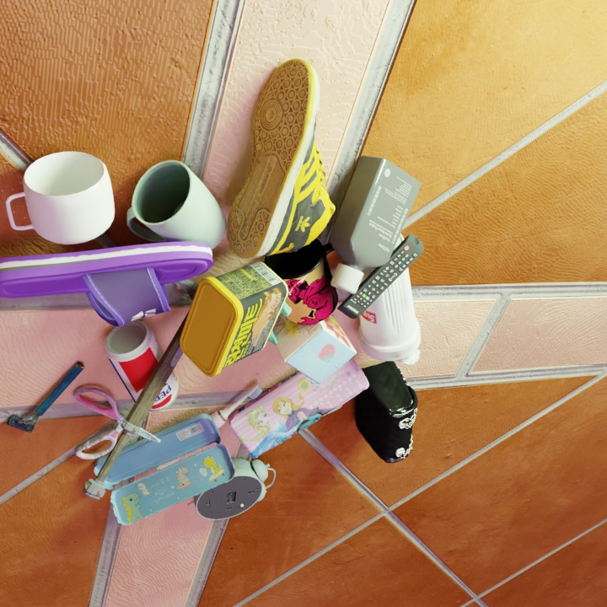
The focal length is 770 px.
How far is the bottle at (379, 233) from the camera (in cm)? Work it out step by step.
Edges: (390, 162), (336, 287)
Actual span across the line of sight ≈ 18.0 cm
Span in the image = √((390 − 336)² + (287 − 162)²) = 136 px
Depth = focal length × actual span / span in the image = 770 × 18.0 / 136 = 101.9 cm
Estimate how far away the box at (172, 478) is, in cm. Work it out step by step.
Edges: (110, 502), (227, 449)
Actual span across the line of sight ≈ 20.5 cm
Span in the image = √((227 − 110)² + (502 − 449)²) = 128 px
Depth = focal length × actual span / span in the image = 770 × 20.5 / 128 = 123.3 cm
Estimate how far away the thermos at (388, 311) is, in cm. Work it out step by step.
Edges: (396, 278), (413, 364)
Actual span across the line of sight ≈ 13.0 cm
Span in the image = √((413 − 396)² + (364 − 278)²) = 88 px
Depth = focal length × actual span / span in the image = 770 × 13.0 / 88 = 113.8 cm
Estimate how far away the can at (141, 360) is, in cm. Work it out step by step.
Edges: (121, 326), (162, 408)
Actual span across the line of sight ≈ 12.9 cm
Span in the image = √((162 − 121)² + (408 − 326)²) = 92 px
Depth = focal length × actual span / span in the image = 770 × 12.9 / 92 = 108.0 cm
